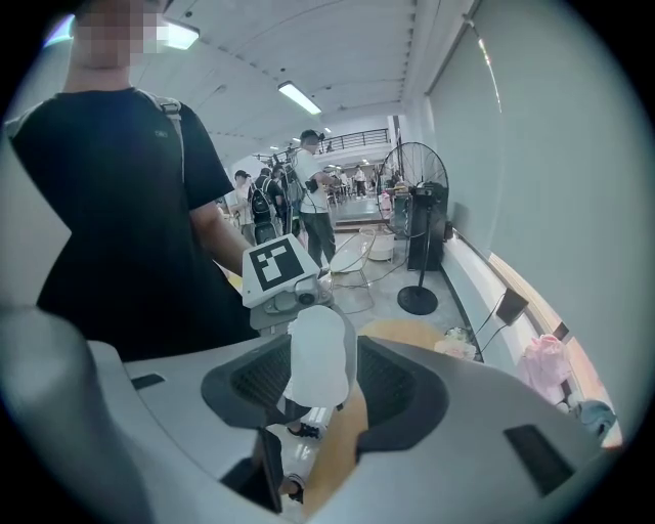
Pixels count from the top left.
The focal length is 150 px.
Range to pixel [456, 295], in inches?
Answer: 52.9 inches
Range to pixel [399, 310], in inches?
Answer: 57.7 inches
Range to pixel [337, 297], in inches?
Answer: 71.2 inches
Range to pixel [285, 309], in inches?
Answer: 6.6 inches
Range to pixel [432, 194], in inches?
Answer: 38.9 inches
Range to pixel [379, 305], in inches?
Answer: 62.4 inches
